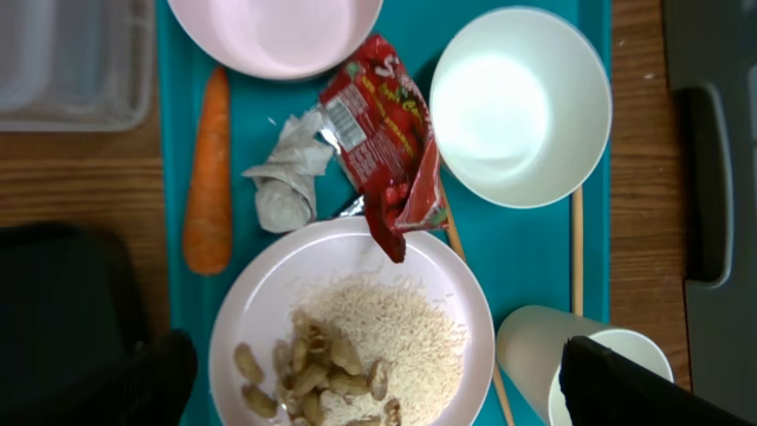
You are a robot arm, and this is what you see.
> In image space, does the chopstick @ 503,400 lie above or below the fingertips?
below
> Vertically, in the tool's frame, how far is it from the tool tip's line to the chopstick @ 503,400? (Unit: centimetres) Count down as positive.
18.0
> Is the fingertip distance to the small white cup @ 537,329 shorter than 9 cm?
no
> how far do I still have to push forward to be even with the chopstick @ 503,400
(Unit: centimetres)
12.6
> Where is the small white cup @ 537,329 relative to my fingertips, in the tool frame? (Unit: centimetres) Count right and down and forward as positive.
(10.2, 10.3, 11.8)
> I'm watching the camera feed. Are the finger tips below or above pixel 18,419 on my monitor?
above
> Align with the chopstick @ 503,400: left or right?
right
